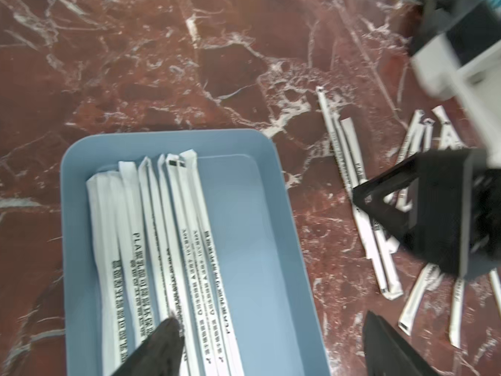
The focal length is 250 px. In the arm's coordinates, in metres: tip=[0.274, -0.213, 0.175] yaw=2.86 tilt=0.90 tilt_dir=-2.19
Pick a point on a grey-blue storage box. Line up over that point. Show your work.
Grey-blue storage box: pixel (264, 277)
Going straight down, the gripper lands at: (208, 304)
Offset right in the image ≈ 0.056 m
Offset up in the image ≈ 0.022 m
Image right, in the arm's axes = (cos(yaw), sin(yaw)) = (cos(2.86), sin(2.86)) = (-0.961, 0.278)
Image up, in the arm's axes = (-sin(yaw), cos(yaw)) = (-0.278, -0.961)
Move = offset right × image right + offset up × image up = 0.056 × (-0.961, 0.278) + 0.022 × (-0.278, -0.961) = (-0.060, -0.006) m
Goal = tip + move = (0.274, -0.213) + (-0.060, -0.006) = (0.214, -0.219) m
Length of the move = √((-0.060)² + (-0.006)²) = 0.060 m
Lined up to begin with (within 0.02 m)? 0.060 ≥ 0.02, so no
